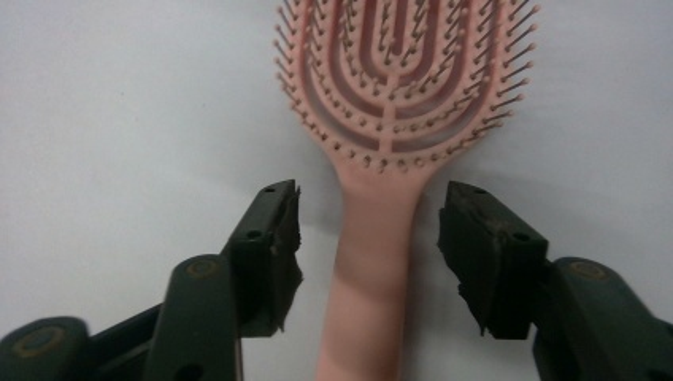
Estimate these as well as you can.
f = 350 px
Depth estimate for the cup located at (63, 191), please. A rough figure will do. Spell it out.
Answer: Cup not visible.
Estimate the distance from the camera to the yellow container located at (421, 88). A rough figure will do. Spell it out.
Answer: Not visible.
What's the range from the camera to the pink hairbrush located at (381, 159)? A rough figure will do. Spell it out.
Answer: Ten centimetres.
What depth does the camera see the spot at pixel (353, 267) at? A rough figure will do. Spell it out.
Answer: Ten centimetres.
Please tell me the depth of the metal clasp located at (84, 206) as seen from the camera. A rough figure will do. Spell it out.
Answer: No metal clasp in this image.
